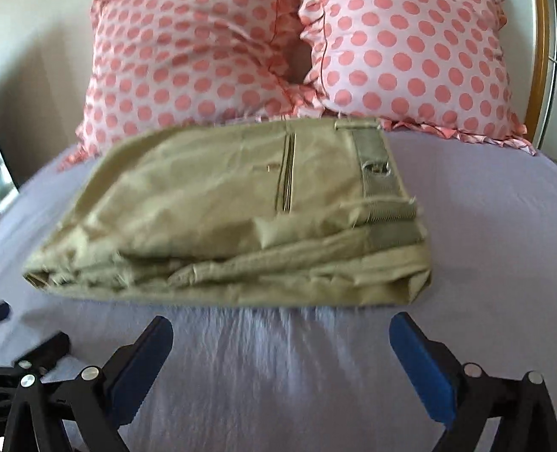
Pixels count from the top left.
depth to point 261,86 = 395 mm
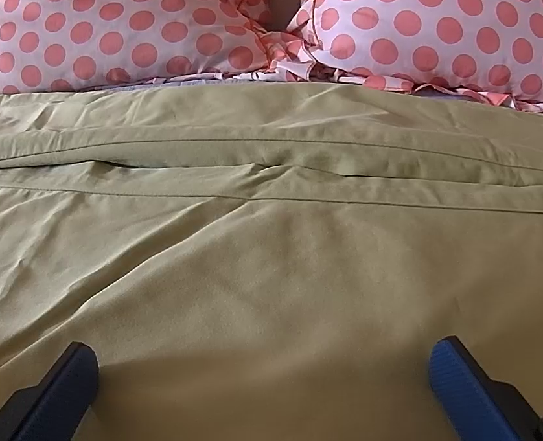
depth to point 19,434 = 61 mm
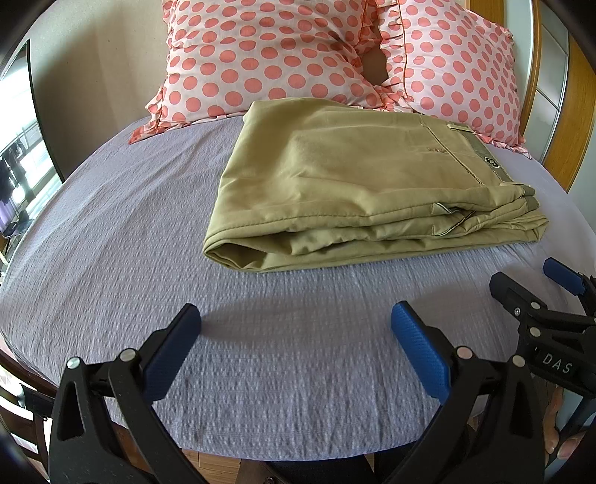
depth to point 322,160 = 177 mm
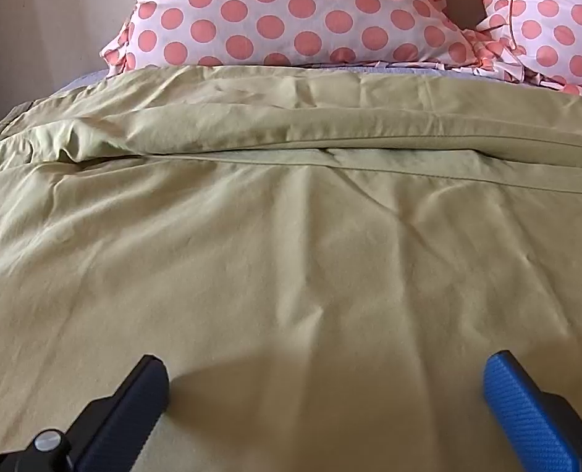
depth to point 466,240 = 157 mm
